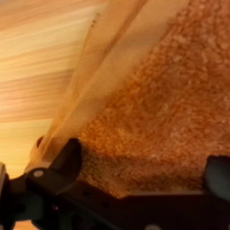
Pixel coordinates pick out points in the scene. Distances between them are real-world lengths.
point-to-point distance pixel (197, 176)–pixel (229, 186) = 0.018m.
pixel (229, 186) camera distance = 0.117m.
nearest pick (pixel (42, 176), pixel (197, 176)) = Pixel (42, 176).
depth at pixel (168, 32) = 0.111m.
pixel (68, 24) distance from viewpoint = 0.122m.
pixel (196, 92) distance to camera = 0.116m.
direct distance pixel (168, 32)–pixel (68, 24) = 0.051m.
